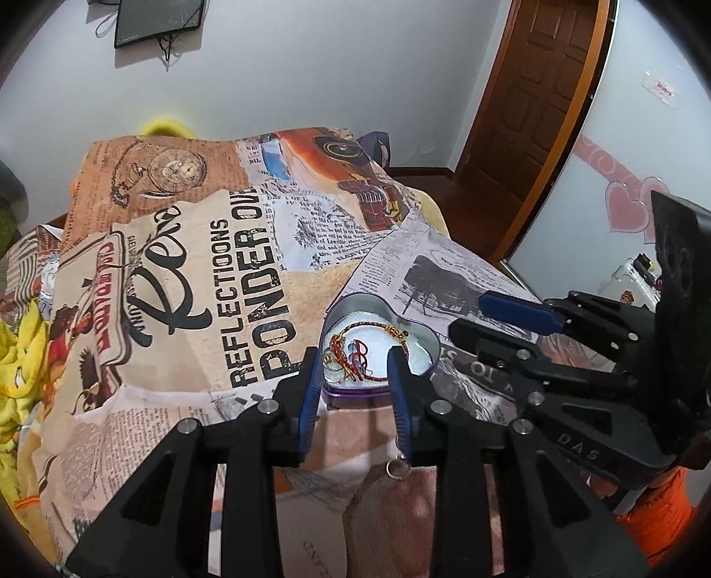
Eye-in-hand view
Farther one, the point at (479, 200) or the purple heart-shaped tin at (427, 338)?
point at (479, 200)

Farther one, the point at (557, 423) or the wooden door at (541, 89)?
wooden door at (541, 89)

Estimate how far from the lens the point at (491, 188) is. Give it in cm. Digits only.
176.5

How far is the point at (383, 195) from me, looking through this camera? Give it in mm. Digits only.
481

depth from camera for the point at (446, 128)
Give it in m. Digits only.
1.748

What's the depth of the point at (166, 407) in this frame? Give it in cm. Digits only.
14.8

